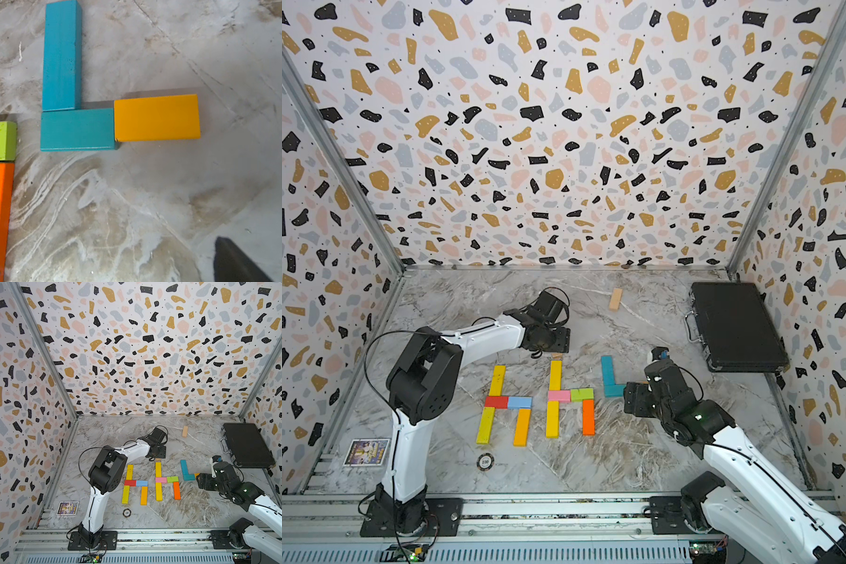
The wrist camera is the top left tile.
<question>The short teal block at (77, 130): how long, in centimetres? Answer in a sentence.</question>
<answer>Measured end to end, the short teal block at (77, 130) is approximately 5.9 cm.</answer>
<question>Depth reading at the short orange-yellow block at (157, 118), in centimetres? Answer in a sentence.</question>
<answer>The estimated depth of the short orange-yellow block at (157, 118) from the camera is 18.9 cm.</answer>
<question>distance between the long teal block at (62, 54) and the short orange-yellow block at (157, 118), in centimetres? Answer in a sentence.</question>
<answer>The actual distance between the long teal block at (62, 54) and the short orange-yellow block at (157, 118) is close to 9.1 cm.</answer>
